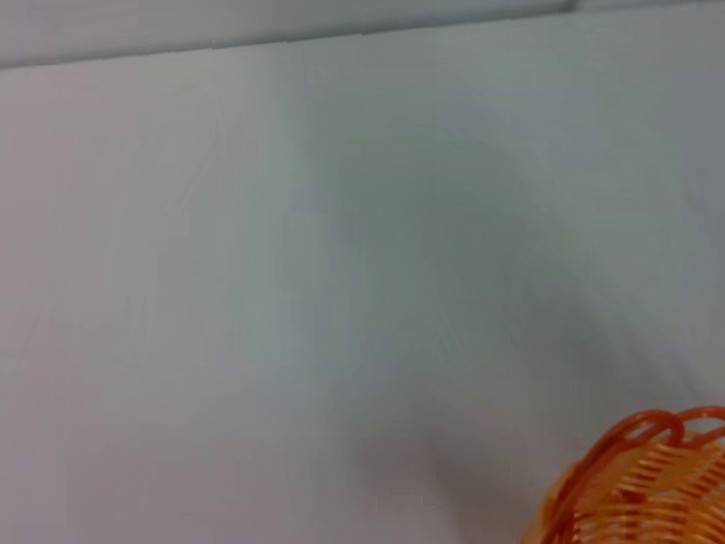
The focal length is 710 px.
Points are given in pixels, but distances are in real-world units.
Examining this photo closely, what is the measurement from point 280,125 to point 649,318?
0.718ft

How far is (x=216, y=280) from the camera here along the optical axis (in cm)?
31.1

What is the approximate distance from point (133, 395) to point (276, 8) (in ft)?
0.691

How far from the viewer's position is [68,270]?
292 mm

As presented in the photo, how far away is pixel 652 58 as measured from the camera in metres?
0.479

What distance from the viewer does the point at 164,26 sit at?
34.9 centimetres

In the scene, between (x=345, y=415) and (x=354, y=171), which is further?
(x=354, y=171)

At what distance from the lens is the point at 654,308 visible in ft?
1.268

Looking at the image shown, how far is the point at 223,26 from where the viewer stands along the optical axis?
36.4 cm

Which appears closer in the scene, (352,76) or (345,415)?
(345,415)

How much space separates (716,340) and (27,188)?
1.157 feet

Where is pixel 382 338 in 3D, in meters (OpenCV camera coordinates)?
(0.009, 0.030, 0.325)

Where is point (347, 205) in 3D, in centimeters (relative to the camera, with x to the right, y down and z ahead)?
(-0.7, -3.3, 35.0)

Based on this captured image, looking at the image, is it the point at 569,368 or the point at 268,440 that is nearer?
the point at 268,440

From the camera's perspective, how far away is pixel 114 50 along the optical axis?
347 millimetres

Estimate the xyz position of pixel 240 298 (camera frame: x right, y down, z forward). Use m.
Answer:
(-0.053, 0.012, 0.310)

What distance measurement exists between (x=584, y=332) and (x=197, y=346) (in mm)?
194

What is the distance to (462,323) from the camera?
1.123 ft

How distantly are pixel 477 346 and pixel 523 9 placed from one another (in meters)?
0.241

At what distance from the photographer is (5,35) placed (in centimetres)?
31.6

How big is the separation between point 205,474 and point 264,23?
0.231m
